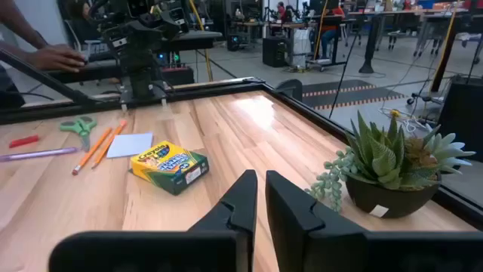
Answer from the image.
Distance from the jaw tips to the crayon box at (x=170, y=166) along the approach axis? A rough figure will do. Still 23 cm.
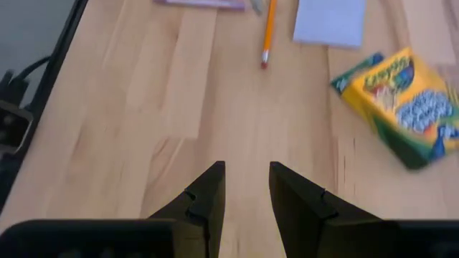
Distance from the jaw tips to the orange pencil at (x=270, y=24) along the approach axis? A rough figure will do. Still 22 cm.
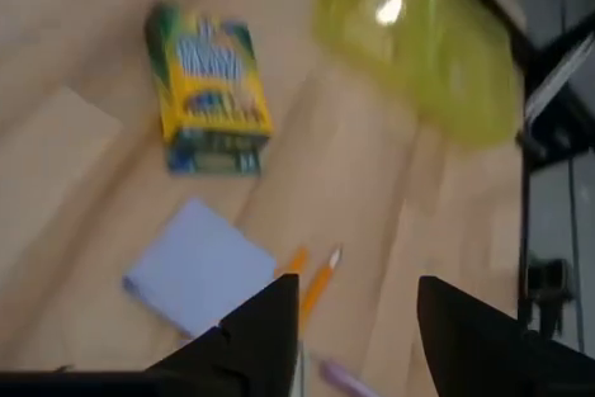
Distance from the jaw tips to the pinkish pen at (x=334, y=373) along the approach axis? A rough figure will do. Still 15 cm.
